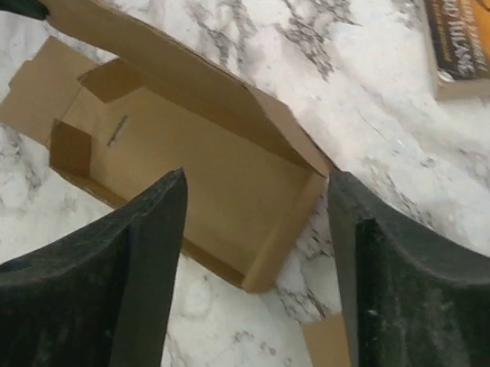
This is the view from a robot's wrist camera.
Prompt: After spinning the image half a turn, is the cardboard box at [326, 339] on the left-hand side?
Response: yes

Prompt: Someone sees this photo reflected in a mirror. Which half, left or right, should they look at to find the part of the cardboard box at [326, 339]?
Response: left

